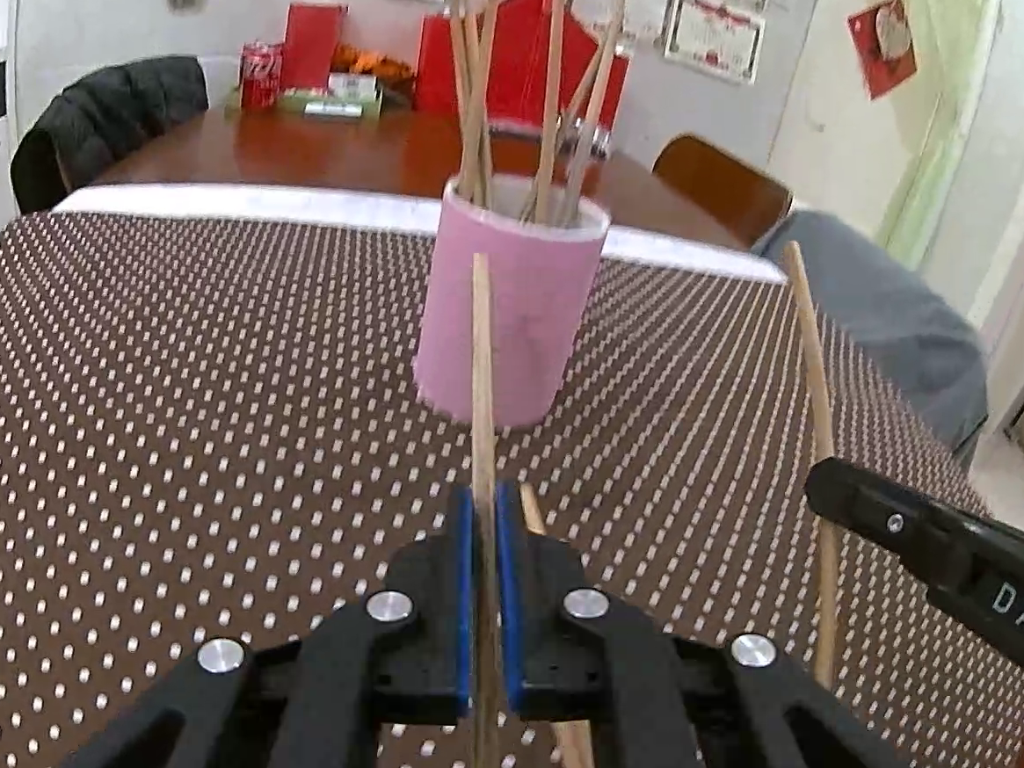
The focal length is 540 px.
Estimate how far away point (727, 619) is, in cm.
20.4
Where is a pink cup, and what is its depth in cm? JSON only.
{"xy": [542, 268], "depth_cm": 23.0}
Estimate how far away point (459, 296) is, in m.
0.248
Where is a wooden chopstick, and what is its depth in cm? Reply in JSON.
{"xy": [821, 411], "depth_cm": 15.6}
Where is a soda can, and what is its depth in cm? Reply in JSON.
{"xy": [259, 58], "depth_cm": 75.9}
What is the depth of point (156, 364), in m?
0.263
